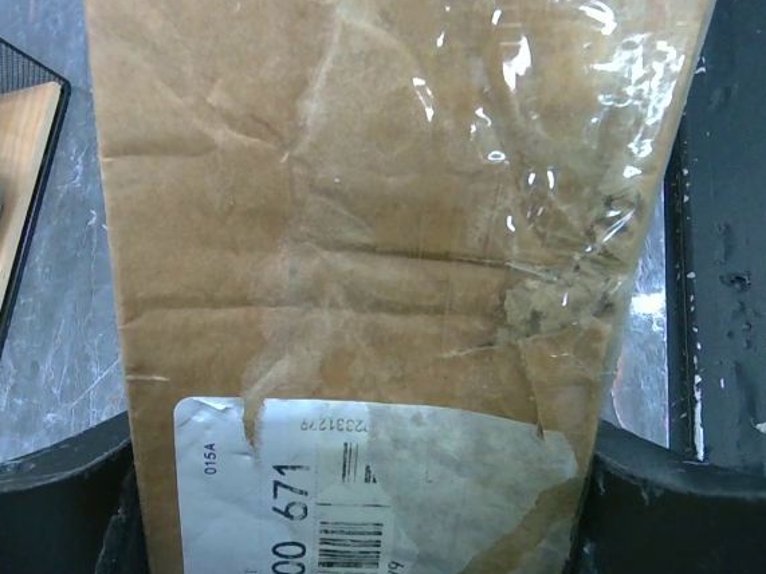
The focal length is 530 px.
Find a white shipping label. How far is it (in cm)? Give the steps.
Pixel: (358, 503)
Opposite edges: (180, 510), (527, 510)
Span in the image = 527 - 180 = 347 px
Actual span ≈ 5.3 cm
Distance = focal length × actual span / span in the image = 530 × 5.3 / 347 = 8.1 cm
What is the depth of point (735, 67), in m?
0.215
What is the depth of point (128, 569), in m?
0.081
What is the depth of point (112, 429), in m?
0.089
